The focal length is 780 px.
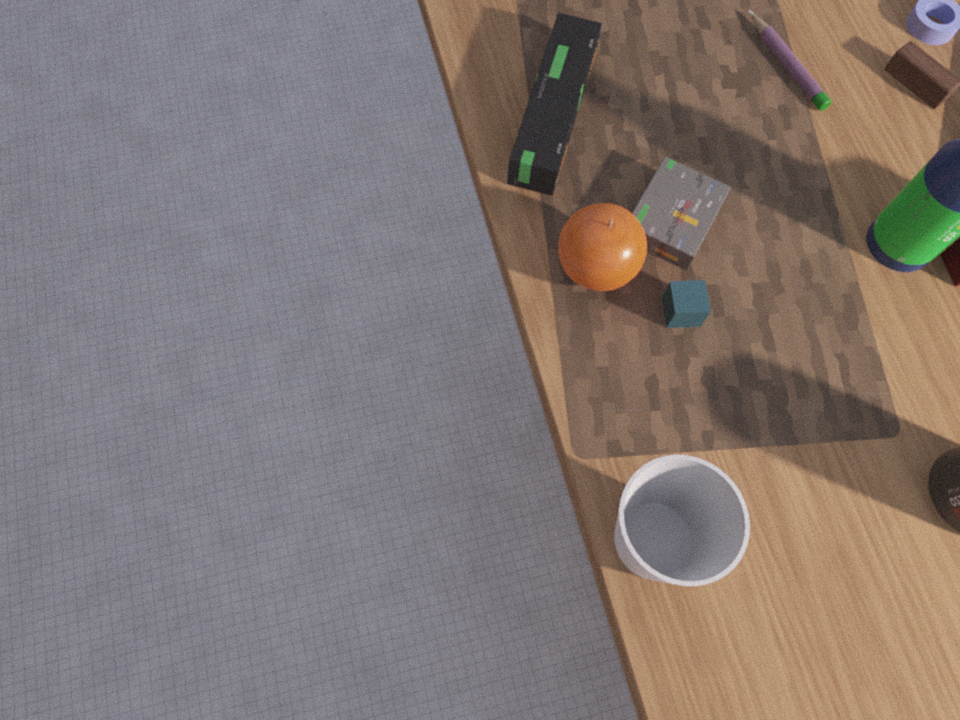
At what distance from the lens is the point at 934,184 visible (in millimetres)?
633

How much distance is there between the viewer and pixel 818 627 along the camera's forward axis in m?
0.61

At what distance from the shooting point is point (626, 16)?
2.737 ft

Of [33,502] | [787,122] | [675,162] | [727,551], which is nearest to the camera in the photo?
[727,551]

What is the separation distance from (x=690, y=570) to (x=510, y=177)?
38.7 cm

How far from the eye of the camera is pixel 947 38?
824mm

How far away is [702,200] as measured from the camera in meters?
0.72

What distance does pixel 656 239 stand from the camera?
704 millimetres

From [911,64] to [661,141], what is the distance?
0.27 m

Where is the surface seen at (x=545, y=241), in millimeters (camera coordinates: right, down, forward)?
(61, -111, 729)

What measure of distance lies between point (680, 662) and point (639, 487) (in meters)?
0.14

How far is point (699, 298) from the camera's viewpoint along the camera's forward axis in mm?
676

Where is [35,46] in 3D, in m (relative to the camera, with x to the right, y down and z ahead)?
(-0.920, -0.649, 1.614)

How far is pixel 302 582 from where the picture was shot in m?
1.23

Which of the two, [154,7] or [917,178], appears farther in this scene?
[154,7]

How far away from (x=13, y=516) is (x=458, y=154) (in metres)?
1.01

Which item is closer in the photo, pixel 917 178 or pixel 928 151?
pixel 917 178
